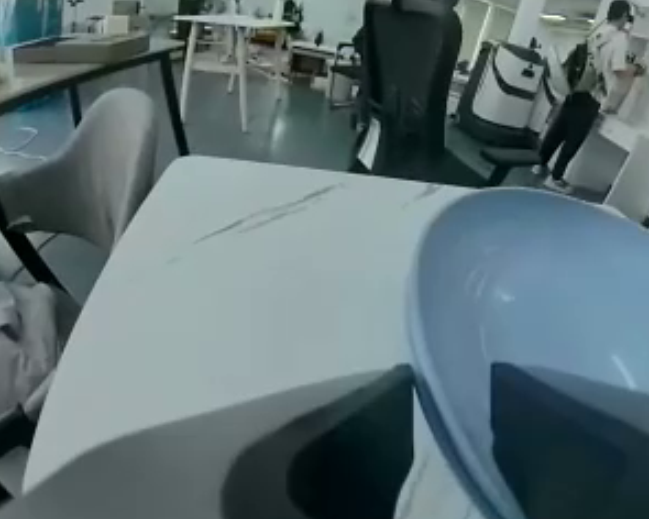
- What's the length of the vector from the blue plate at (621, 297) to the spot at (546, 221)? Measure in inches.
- 2.7 in.
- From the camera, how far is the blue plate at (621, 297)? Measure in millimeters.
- 145 mm.
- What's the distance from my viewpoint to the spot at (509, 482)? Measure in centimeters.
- 8.2 cm.
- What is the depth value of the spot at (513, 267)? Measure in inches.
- 6.2 in.
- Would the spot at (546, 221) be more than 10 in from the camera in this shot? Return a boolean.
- False
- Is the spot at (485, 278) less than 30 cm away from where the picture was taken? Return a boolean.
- True
